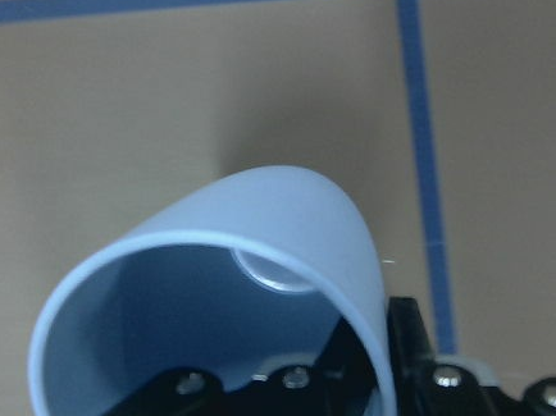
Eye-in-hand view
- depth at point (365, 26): 25.3 centimetres
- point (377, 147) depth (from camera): 26.0 centimetres
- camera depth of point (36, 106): 25.6 centimetres
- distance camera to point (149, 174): 26.1 centimetres
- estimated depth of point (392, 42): 25.4 centimetres
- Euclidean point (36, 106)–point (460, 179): 18.3 centimetres
